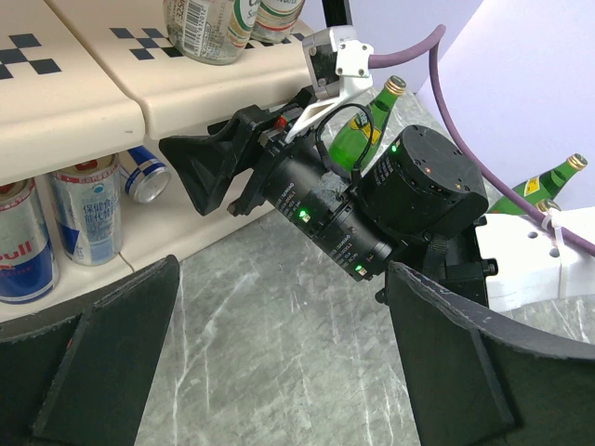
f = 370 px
If the camera wanted to lean toward the gold cap at (395, 84), which way would it lean, left or right? Return JSON.

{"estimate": "right"}

If the photo were rotated a quarter turn clockwise, would the gold cap at (395, 84) end up nearer the top or bottom? Return JSON.

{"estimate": "bottom"}

